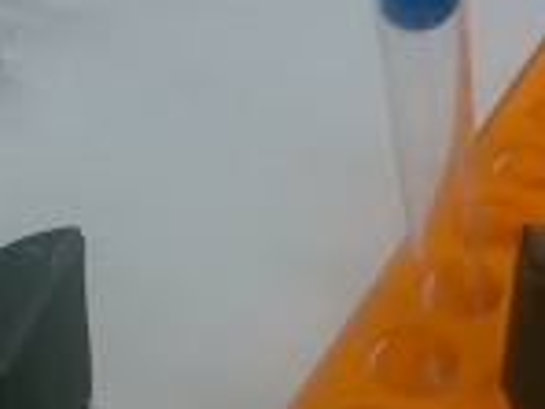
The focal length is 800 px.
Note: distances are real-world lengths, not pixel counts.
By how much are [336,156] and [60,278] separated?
8.26 inches

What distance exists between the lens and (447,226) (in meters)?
0.158

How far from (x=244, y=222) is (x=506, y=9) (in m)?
0.166

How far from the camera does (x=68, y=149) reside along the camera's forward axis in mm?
316

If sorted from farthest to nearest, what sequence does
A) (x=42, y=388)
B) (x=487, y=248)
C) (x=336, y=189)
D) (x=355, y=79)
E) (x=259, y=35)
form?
(x=259, y=35), (x=355, y=79), (x=336, y=189), (x=487, y=248), (x=42, y=388)

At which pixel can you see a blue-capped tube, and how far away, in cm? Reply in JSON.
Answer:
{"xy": [429, 75], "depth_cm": 13.7}

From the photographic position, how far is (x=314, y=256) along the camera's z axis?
253 millimetres

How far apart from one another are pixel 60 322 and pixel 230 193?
19.8 centimetres

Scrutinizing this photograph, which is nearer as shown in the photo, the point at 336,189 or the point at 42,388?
the point at 42,388

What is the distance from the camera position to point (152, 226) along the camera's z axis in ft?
0.901

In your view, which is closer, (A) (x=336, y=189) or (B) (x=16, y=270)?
(B) (x=16, y=270)

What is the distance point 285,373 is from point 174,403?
0.032m

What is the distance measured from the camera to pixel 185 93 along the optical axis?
0.337 metres

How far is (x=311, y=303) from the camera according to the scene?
0.780ft

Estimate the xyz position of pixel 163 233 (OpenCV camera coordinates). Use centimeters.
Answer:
(-3.7, 1.0, 27.1)

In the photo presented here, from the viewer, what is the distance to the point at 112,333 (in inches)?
9.35

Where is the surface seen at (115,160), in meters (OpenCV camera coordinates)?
(-0.060, -0.016, 0.306)

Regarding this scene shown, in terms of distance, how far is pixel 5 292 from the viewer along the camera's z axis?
0.273ft
